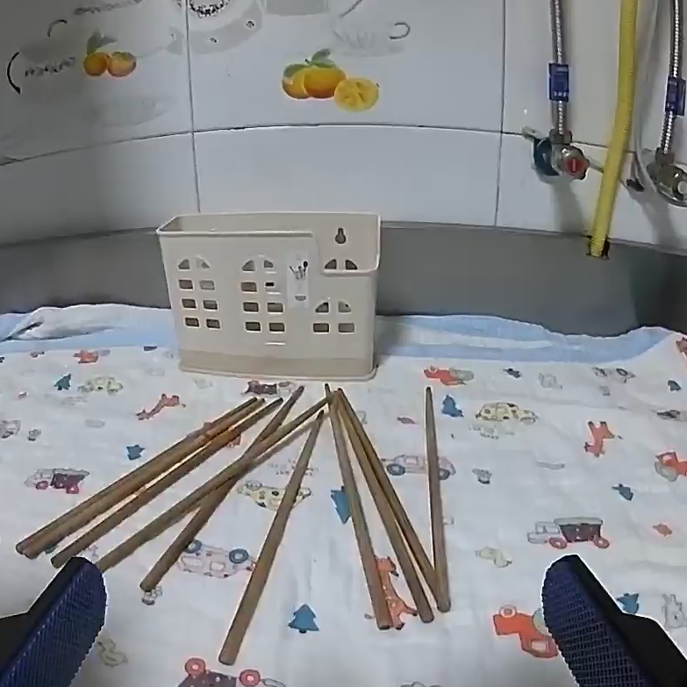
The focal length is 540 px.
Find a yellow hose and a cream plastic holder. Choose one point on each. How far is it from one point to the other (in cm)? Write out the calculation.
Yellow hose: pixel (629, 92), depth ≈ 41.7 cm
Cream plastic holder: pixel (268, 294), depth ≈ 45.9 cm
Gap across the image ≈ 42.8 cm
Depth gap = 45.9 − 41.7 = 4.2 cm
Distance = √(gap across the image² + depth gap²) = √(42.8² + 4.2²) = 43.0 cm
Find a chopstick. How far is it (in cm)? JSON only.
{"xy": [230, 650], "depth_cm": 26.5}
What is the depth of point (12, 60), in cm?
46.3
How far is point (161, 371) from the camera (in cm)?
52.3
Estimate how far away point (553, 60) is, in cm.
42.6
